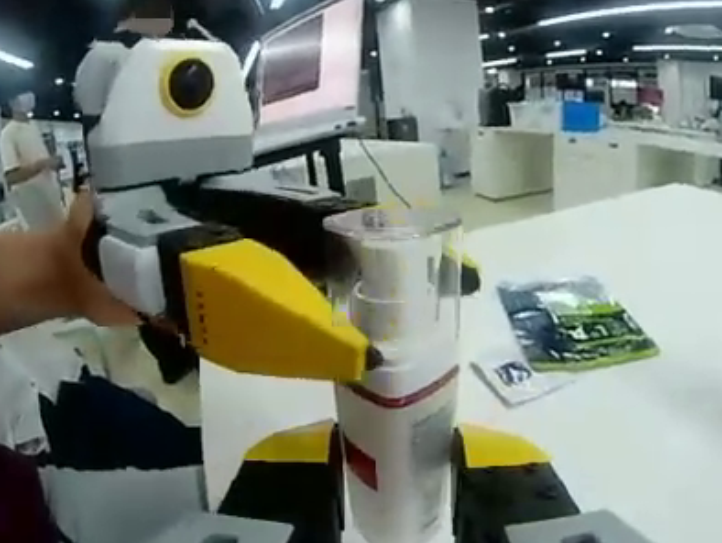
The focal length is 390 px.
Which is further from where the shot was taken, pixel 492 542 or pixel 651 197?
pixel 651 197

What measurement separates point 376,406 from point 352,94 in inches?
22.71

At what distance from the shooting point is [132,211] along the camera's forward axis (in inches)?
4.66

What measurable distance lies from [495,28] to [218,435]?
616.2 centimetres

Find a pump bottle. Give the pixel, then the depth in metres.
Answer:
(396, 376), 0.087 metres

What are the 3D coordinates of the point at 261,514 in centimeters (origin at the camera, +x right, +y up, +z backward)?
(-2.2, -5.0, -6.7)

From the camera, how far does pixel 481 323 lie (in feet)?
1.11

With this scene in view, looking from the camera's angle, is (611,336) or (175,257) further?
(611,336)

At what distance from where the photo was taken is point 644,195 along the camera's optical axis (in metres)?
0.70

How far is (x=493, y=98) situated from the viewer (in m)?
3.31

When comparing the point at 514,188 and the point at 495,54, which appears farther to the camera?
the point at 495,54

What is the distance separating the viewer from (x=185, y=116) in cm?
15.3

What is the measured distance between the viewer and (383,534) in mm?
104

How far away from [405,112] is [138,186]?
4675mm

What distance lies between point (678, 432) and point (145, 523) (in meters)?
0.38

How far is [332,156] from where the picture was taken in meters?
0.79

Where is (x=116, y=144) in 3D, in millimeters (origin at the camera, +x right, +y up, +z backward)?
(-105, 52, -134)

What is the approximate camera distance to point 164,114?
0.14m
